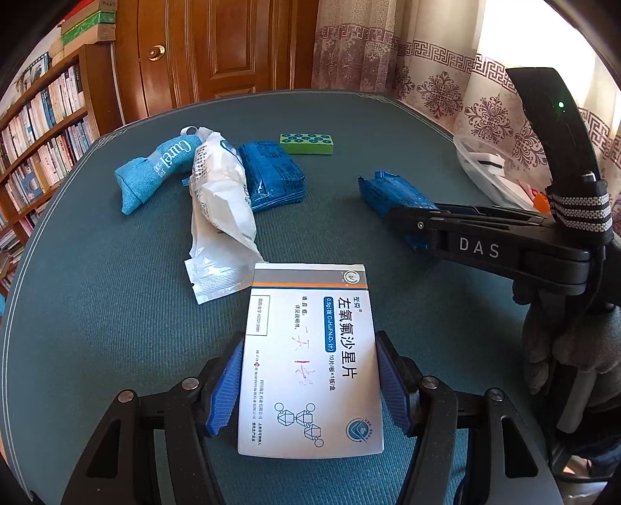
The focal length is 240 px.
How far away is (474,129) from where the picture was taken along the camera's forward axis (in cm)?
35.1

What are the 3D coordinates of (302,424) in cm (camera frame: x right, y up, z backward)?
(-0.4, -6.2, -8.4)

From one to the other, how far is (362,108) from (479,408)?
504 millimetres

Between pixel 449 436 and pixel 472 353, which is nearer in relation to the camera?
pixel 449 436

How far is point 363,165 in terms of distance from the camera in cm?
24.4

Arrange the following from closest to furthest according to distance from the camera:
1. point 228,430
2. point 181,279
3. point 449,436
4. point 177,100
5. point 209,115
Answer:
point 449,436, point 228,430, point 181,279, point 209,115, point 177,100

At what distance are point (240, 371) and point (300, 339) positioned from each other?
3.2 cm

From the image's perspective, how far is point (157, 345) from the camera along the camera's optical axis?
0.118 m

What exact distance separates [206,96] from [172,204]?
908mm

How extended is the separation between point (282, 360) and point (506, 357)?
0.159 meters

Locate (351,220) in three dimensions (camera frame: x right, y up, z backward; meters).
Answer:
(0.032, 0.043, -0.189)

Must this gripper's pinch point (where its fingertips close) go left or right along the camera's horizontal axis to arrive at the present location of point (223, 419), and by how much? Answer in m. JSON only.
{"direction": "left", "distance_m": 0.033}

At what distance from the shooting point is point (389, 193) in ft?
0.566

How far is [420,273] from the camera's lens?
6.43 inches

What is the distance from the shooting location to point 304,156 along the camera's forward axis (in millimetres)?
245

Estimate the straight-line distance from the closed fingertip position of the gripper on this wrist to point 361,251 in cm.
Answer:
7.3

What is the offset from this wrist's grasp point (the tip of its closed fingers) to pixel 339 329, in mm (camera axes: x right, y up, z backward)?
(13, 8, 19)

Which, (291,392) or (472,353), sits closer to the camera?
(291,392)

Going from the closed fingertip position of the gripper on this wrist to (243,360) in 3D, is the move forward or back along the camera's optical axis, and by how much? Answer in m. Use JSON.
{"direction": "back", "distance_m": 0.031}

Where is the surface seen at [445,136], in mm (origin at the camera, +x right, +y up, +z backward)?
(261, 268, -360)

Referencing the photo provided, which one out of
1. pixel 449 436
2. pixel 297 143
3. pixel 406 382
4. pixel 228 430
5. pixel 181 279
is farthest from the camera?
pixel 297 143

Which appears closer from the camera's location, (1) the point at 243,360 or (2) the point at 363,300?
(1) the point at 243,360

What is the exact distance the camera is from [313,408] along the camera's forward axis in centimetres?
8.9

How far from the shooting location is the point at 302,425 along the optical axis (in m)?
0.084

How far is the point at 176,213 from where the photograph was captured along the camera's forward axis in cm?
18.2

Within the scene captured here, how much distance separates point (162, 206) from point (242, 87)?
91.7 centimetres

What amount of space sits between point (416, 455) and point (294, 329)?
77 mm
